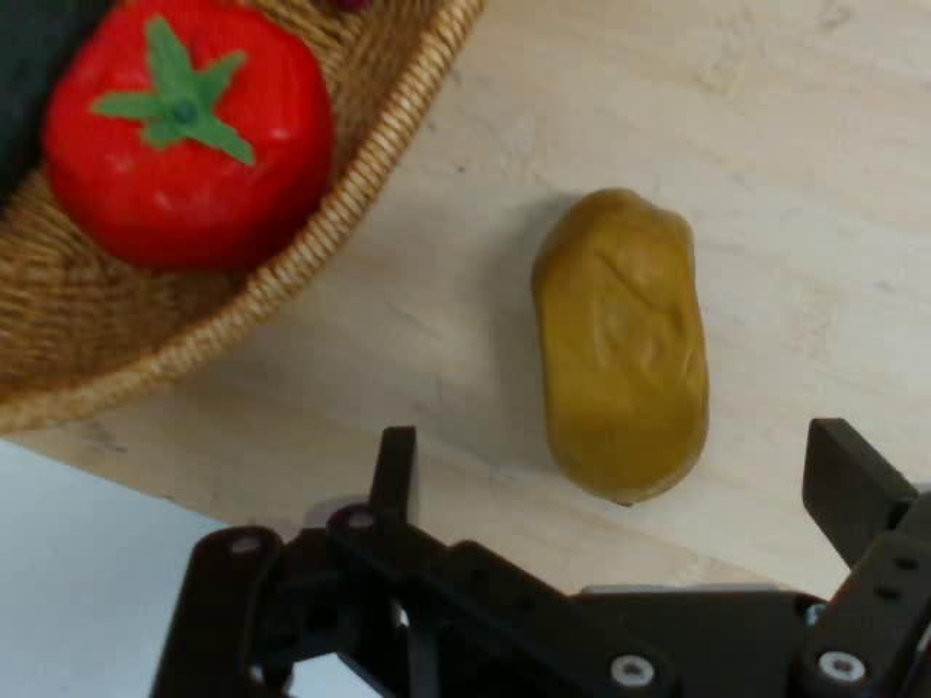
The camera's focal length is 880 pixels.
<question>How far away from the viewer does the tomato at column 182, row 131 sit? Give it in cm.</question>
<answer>Roughly 22.9 cm</answer>
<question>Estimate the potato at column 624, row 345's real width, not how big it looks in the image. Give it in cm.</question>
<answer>Roughly 4.5 cm</answer>
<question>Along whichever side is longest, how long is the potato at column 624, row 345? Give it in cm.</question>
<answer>Roughly 9.2 cm</answer>
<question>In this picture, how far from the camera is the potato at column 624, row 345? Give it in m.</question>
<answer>Roughly 0.239 m</answer>
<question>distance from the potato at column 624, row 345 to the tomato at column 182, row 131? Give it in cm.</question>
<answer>Roughly 12.9 cm</answer>
